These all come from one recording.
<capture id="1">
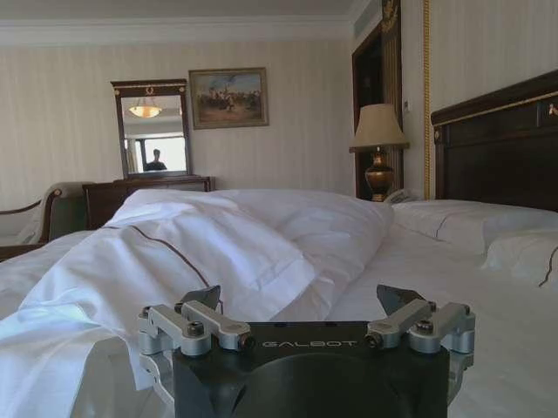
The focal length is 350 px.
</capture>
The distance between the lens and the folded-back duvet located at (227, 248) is 0.53 m.
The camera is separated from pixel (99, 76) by 3.50 m.
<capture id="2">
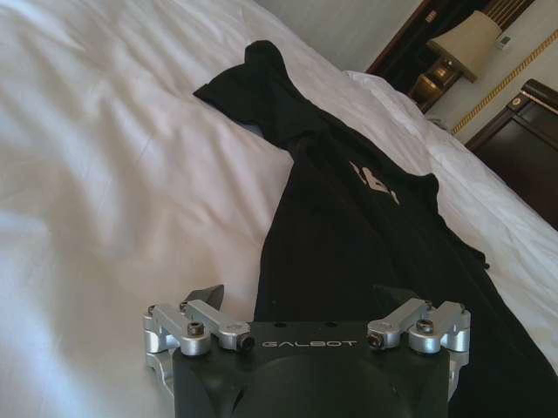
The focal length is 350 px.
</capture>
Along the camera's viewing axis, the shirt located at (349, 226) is 0.33 m out.
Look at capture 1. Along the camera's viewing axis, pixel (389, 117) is 2.44 m out.
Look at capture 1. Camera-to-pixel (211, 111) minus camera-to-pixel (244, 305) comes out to 3.16 m.
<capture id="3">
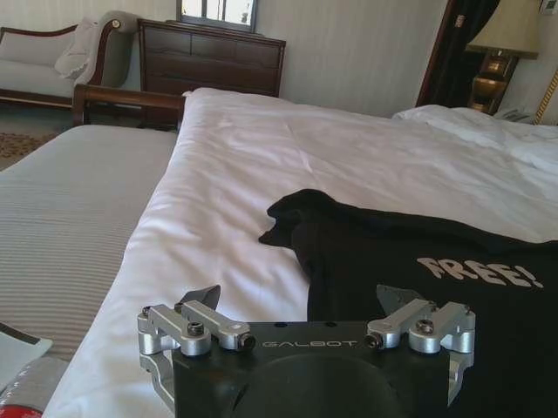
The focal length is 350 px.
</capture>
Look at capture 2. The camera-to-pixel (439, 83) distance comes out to 2.46 m.
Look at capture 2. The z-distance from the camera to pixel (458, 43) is 2.26 m.
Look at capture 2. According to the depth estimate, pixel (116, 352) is 0.15 m from the camera.
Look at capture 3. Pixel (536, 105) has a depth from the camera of 2.26 m.
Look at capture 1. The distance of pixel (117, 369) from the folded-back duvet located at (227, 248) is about 0.27 m.
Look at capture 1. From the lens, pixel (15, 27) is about 3.38 m away.
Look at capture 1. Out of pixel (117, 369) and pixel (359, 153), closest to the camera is pixel (117, 369).
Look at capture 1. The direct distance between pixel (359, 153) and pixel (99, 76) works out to 2.83 m.
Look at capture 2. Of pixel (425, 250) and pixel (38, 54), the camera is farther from pixel (425, 250).
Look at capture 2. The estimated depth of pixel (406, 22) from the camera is 3.36 m.
